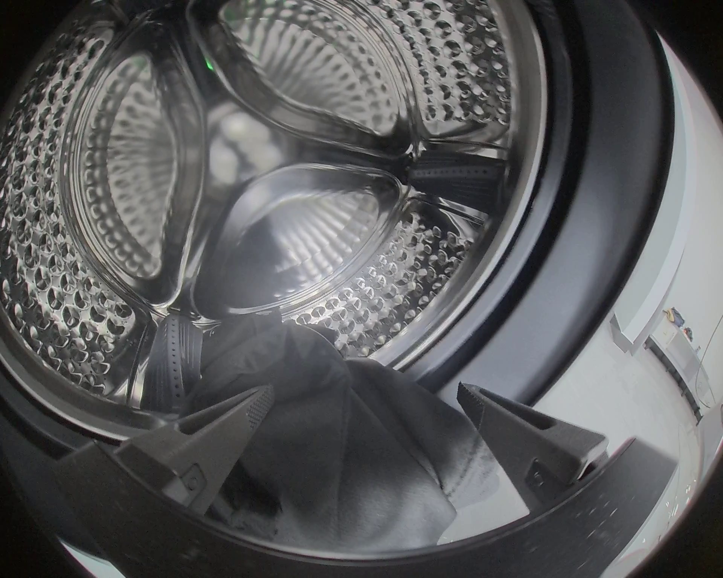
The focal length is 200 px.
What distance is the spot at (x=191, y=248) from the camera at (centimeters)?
19.3 cm

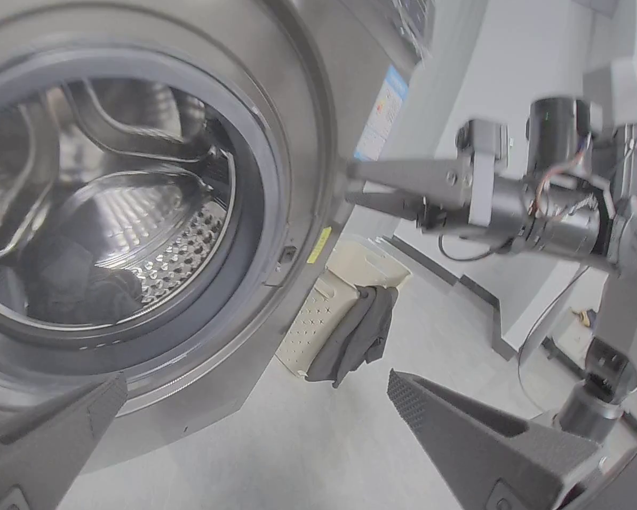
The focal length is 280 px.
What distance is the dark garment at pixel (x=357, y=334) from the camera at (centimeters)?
63.9 cm

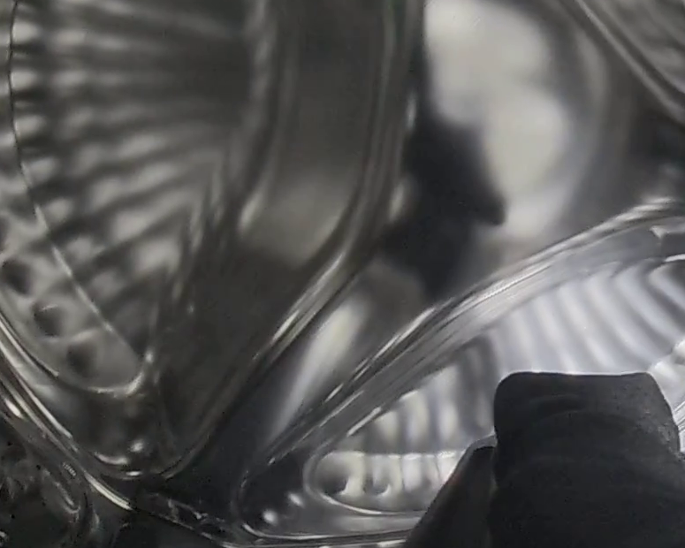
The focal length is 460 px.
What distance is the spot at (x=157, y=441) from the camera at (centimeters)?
22.2 cm

